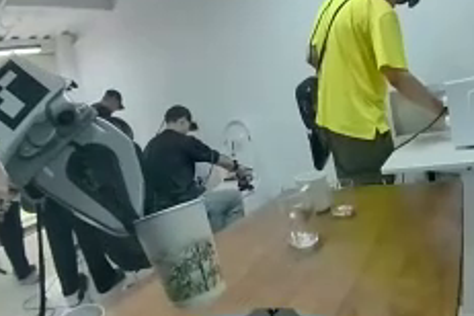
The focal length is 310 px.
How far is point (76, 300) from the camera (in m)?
1.928
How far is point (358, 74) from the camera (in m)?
1.220
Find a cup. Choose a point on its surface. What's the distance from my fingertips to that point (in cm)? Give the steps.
Where the fingertips would meet: at (256, 298), depth ≈ 10.7 cm
Cup: at (175, 237), depth ≈ 25.5 cm
Ahead = object depth − fingertip depth = 25.5 − 10.7 = 14.8 cm
Right of the fingertips ≈ -7.9 cm
Down from the fingertips ≈ 2.0 cm
Total distance = √(ahead² + right² + down²) = √(14.8² + (-7.9)² + 2.0²) = 16.9 cm
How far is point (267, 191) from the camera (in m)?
2.722
